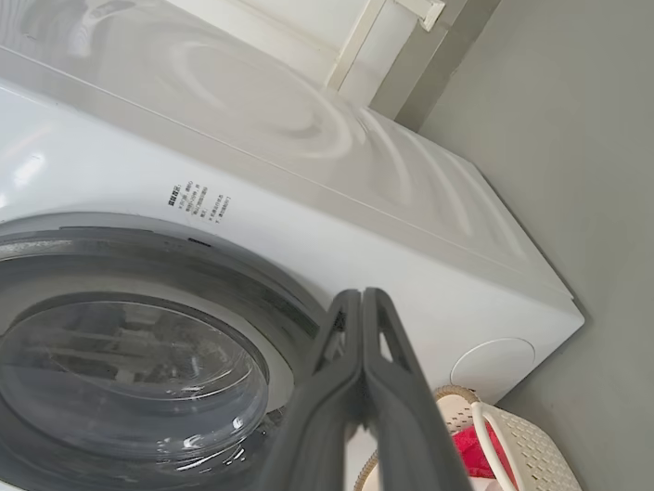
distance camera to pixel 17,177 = 384 millimetres.
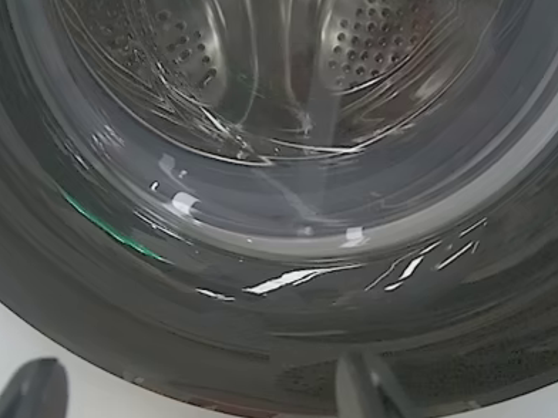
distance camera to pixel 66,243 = 420 millimetres.
